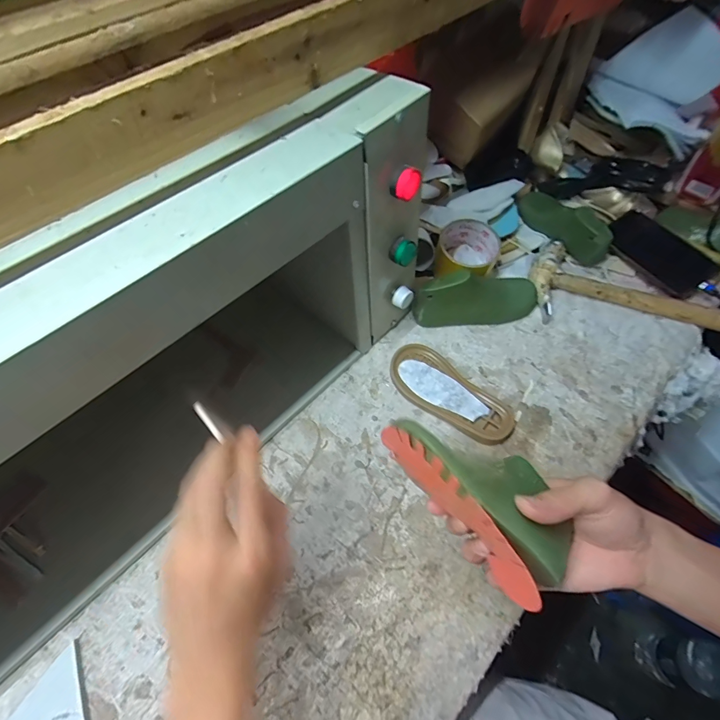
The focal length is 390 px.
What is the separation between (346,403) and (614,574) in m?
0.294

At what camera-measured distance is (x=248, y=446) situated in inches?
10.58

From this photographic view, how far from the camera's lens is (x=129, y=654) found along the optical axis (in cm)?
34.4

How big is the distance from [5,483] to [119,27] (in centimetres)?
43.7

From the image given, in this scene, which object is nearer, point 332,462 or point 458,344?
point 332,462

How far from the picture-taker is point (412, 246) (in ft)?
1.317

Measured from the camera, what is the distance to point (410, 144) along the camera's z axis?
330 millimetres

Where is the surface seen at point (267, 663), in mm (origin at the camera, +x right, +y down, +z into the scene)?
(-80, 262, 334)

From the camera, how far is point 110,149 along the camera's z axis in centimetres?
21.5

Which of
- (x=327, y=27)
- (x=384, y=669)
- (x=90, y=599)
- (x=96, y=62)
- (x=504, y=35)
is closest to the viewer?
(x=96, y=62)

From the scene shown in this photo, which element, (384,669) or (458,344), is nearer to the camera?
(384,669)

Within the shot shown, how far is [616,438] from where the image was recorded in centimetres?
41.6

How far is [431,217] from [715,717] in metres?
1.012

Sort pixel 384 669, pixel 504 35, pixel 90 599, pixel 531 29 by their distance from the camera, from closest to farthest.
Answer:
1. pixel 384 669
2. pixel 90 599
3. pixel 531 29
4. pixel 504 35

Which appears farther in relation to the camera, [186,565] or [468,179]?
[468,179]

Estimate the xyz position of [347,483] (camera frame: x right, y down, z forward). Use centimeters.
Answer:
(-1.3, 13.3, 41.6)

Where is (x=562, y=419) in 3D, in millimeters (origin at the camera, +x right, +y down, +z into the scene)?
(227, 67, 433)

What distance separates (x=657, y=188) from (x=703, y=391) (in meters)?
0.310

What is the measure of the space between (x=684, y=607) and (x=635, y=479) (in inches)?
22.41

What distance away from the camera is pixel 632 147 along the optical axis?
0.608 meters

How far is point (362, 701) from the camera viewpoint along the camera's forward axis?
1.037 ft

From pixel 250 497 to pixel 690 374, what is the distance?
52.7 cm

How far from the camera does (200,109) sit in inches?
9.31
